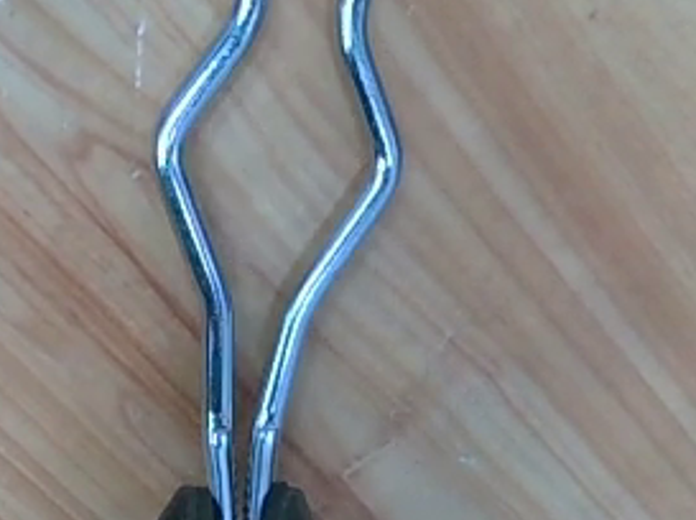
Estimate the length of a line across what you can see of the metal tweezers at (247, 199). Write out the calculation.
Physical size ≈ 3.2 cm
Edge pixels: (168, 202), (392, 194)
Size in pixels = √((392 - 168)² + (202 - 194)²) = 224 px
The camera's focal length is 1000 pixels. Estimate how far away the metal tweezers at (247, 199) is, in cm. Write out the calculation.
Distance from the camera = focal length · physical size / size in pixels = 1000 · 3.2 / 224 = 14.3 cm
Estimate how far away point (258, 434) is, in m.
0.150
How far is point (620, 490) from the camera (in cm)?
16.8
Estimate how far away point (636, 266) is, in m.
0.156
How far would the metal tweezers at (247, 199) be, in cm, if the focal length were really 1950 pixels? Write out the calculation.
Distance from the camera = focal length · physical size / size in pixels = 1950 · 3.2 / 224 = 27.9 cm
